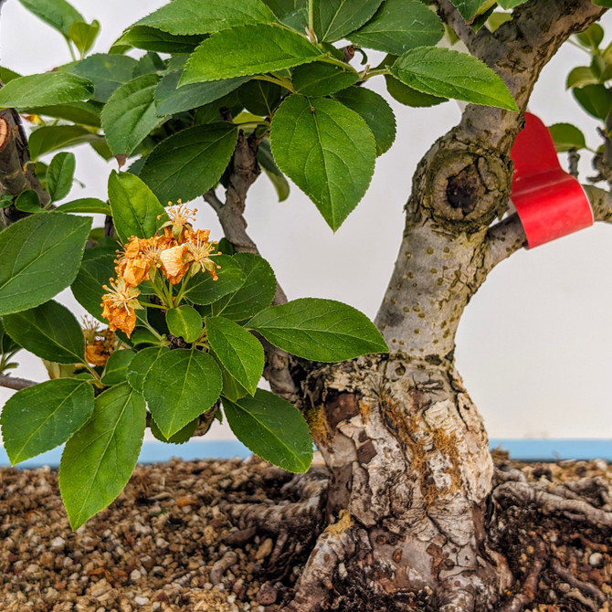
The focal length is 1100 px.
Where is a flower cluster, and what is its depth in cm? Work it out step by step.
Location: (163, 258)
Edge pixels: (105, 317), (205, 229)
Size in the image = √((205 − 105)² + (317 − 229)²) = 133 px
Actual size ≈ 4.0 cm
Depth = focal length × actual size ÷ size in the image = 1100 × 4.0 ÷ 133 = 33.1 cm
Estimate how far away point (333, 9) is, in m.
0.333
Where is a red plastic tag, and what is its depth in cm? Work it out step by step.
Location: (545, 188)
Edge pixels: (525, 113), (560, 237)
Size in the image = √((560 − 525)² + (237 − 113)²) = 129 px
Actual size ≈ 4.7 cm
Depth = focal length × actual size ÷ size in the image = 1100 × 4.7 ÷ 129 = 40.1 cm
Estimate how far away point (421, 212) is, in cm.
41.0
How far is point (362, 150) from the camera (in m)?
0.309
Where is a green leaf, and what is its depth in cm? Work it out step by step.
Location: (101, 454)
Edge pixels: (70, 525), (131, 388)
Size in the image = √((131 − 70)² + (525 − 388)²) = 150 px
Actual size ≈ 4.7 cm
Depth = focal length × actual size ÷ size in the image = 1100 × 4.7 ÷ 150 = 34.5 cm
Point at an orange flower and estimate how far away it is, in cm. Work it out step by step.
Location: (121, 306)
Edge pixels: (119, 278), (128, 337)
Size in the image = √((128 − 119)² + (337 − 278)²) = 60 px
Actual size ≈ 1.8 cm
Depth = focal length × actual size ÷ size in the image = 1100 × 1.8 ÷ 60 = 33.0 cm
